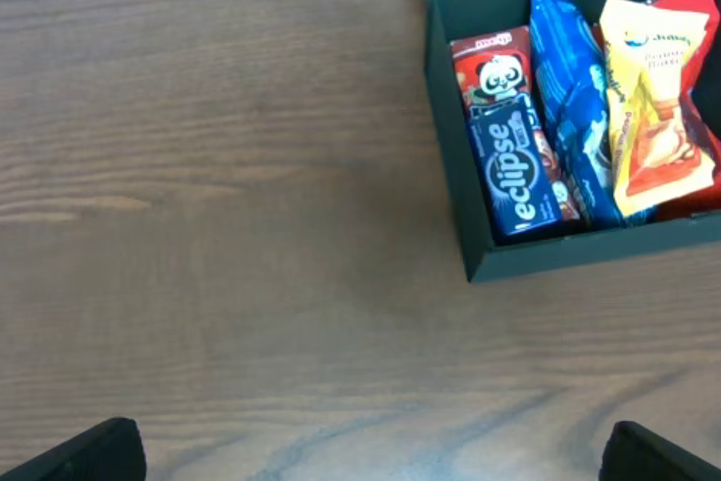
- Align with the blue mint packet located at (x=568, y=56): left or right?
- right
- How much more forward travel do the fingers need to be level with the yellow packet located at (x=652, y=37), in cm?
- approximately 24.6 cm
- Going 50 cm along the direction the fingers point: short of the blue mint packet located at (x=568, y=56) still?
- no
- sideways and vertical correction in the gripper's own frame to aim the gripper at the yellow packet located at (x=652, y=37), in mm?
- right 165 mm and up 68 mm
